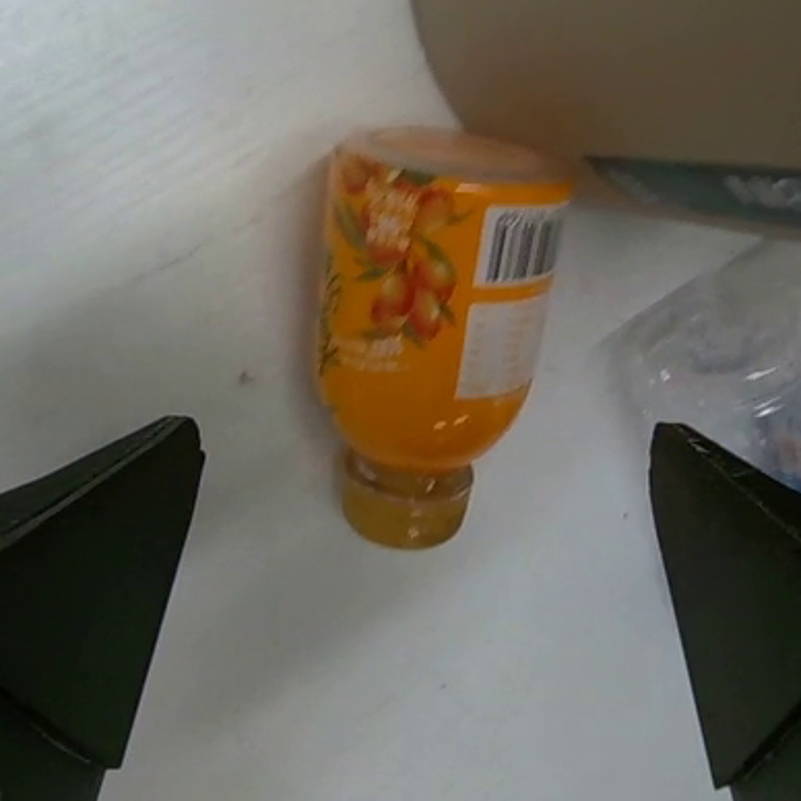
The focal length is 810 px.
Is the separation between the bottle at (444, 217) and the tool tip below 30 millimetres?
no
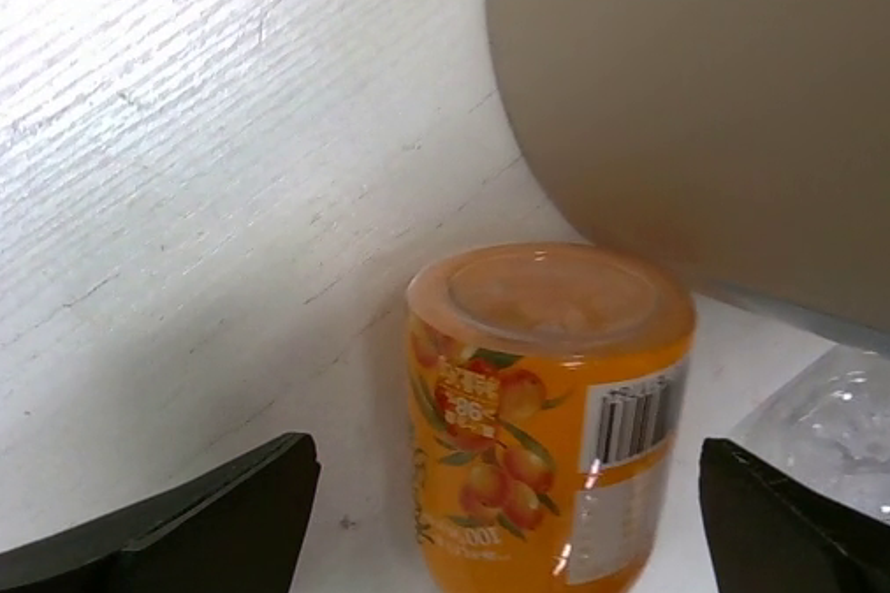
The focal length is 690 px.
Is the separation between the bottle at (547, 349) and the tool tip below 80 millimetres?
yes
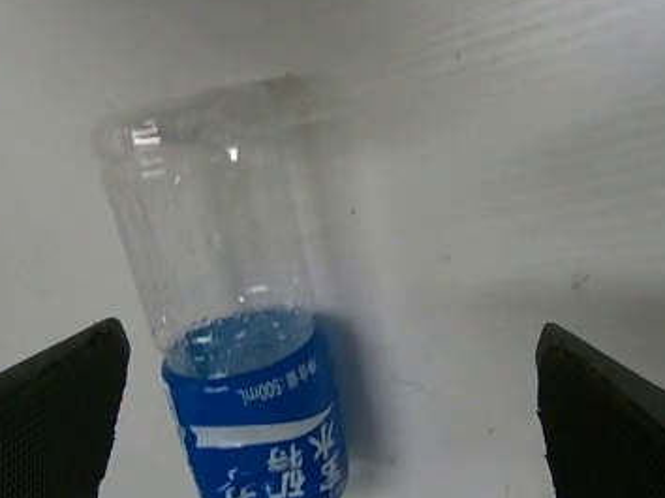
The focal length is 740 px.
Is the separation between the blue sticker at (262, 431) and the tool tip below 60 millimetres?
no
